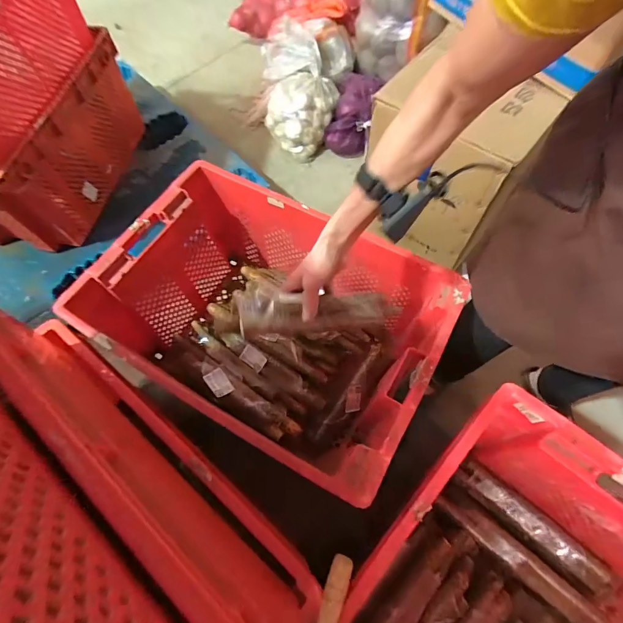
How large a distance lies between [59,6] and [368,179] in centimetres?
104.1

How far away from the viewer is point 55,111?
953 mm

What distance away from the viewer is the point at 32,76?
885 mm

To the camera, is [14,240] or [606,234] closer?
[606,234]

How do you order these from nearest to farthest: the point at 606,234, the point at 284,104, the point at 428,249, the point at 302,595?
the point at 606,234, the point at 302,595, the point at 428,249, the point at 284,104

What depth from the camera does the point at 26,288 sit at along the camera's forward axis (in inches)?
42.68

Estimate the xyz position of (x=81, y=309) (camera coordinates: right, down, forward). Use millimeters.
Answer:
(-576, -5, 905)

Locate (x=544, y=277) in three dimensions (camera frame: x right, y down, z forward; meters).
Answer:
(0.312, -0.045, 0.484)

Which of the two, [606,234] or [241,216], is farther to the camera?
[241,216]

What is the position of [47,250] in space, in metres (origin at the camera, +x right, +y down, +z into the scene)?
(-0.787, -0.182, 1.080)

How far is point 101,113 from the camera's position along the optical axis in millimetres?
1117

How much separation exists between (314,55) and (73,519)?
5.223ft

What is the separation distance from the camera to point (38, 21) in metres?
0.880

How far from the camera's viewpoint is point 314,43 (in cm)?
135.6

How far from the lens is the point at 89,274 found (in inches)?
26.34

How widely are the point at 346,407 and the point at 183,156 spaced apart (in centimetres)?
97.5

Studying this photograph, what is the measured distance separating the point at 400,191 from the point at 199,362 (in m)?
0.535

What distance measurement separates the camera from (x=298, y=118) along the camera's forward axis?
1.312 meters

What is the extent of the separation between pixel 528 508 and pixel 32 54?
1.471 meters

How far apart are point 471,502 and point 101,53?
1.493 metres

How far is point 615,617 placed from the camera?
0.610 metres

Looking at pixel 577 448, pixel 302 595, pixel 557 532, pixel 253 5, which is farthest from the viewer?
pixel 253 5

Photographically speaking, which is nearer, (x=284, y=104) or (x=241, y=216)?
(x=241, y=216)
